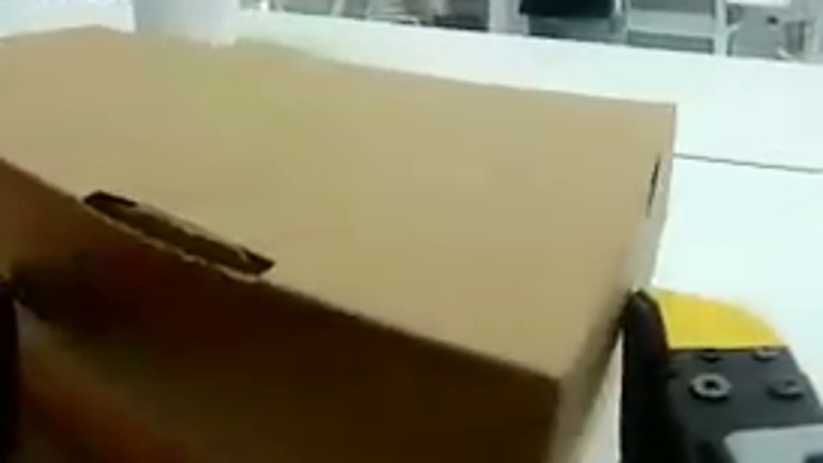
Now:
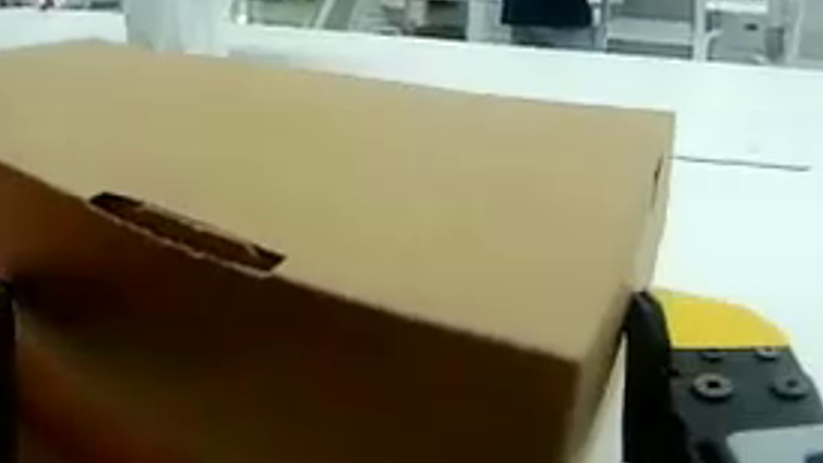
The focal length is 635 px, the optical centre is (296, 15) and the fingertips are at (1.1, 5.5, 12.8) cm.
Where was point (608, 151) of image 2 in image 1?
[608, 148]
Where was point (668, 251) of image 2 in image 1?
[668, 249]
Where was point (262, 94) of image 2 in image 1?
[264, 85]
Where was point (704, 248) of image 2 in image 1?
[707, 245]
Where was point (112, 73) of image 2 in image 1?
[114, 63]
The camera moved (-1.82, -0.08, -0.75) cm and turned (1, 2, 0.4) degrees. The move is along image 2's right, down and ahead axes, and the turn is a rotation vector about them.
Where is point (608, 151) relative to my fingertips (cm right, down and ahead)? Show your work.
Same point in image 1: (608, 148)
Lens distortion: too large to triangulate
Depth by eye: about 14.1 cm
Right of the camera: about 7.7 cm
Down from the camera: about 3.4 cm
From the fingertips = (right, down, depth) - fingertips = (7.7, 3.4, 14.1) - (1.1, 5.5, 12.8) = (6.6, -2.1, 1.3) cm
Is that point where the fingertips would close? no
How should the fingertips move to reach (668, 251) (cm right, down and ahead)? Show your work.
Same point in image 1: (668, 249)
Lens distortion: too large to triangulate
Depth by eye: about 26.8 cm
Right of the camera: about 19.0 cm
Down from the camera: about 12.0 cm
From the fingertips = (right, down, depth) - fingertips = (19.0, 12.0, 26.8) - (1.1, 5.5, 12.8) = (17.9, 6.5, 14.0) cm
Is that point where the fingertips would close? no
